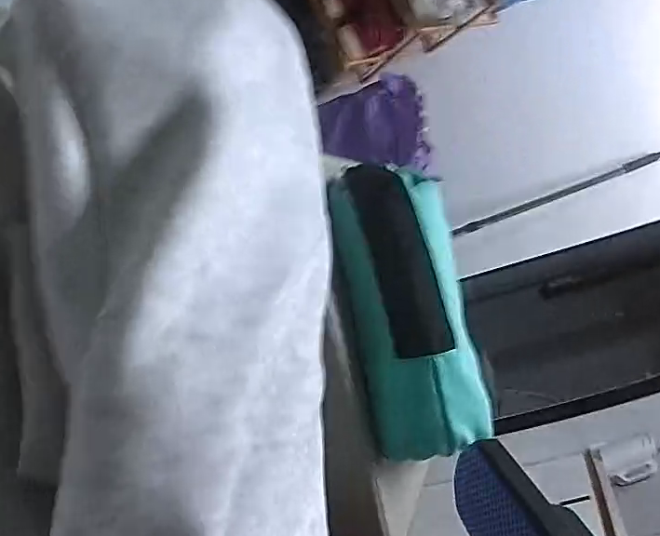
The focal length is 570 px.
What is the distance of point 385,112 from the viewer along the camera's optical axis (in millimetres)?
1303

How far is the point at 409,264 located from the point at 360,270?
0.04 metres

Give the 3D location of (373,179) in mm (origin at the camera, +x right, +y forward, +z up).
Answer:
(41, 509, 79)

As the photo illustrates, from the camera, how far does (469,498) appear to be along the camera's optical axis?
0.332ft

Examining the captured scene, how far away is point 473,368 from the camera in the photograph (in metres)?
0.52

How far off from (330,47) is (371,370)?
3.270 feet

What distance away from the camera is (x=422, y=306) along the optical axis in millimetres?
488

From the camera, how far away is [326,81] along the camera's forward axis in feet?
4.33

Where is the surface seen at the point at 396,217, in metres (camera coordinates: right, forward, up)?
(0.059, 0.497, 0.044)

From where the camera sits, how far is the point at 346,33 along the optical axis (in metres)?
1.26

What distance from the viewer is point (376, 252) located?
49.4 cm

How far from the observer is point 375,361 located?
499 millimetres
